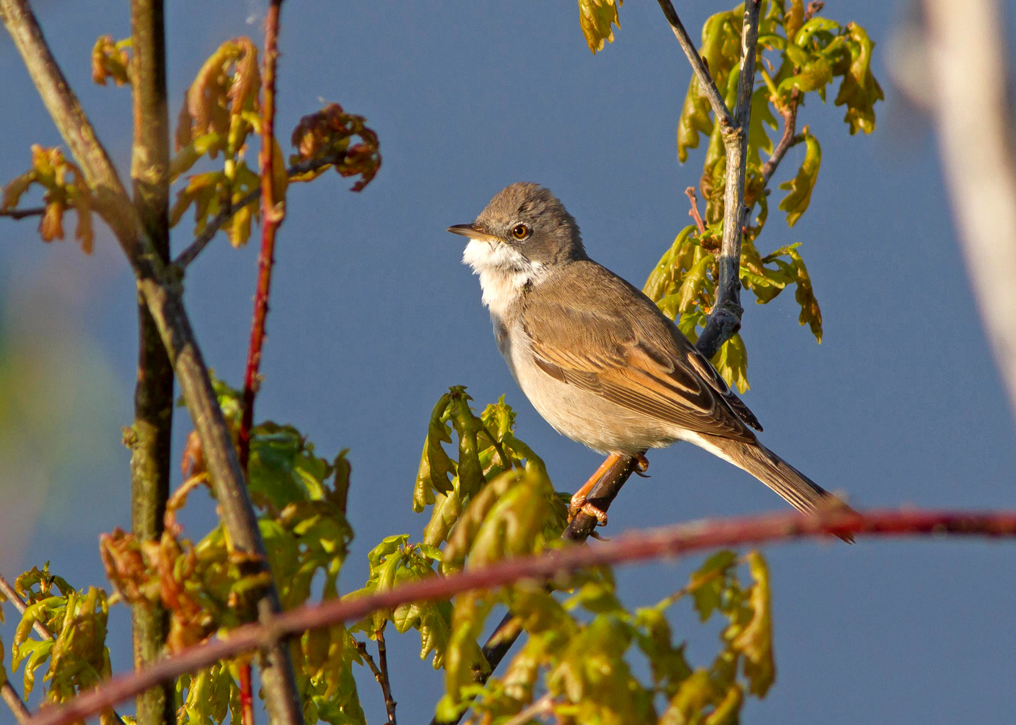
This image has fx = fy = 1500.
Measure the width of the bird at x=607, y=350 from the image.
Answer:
roughly 4.2 cm
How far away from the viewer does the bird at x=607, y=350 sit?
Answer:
roughly 39.6 cm
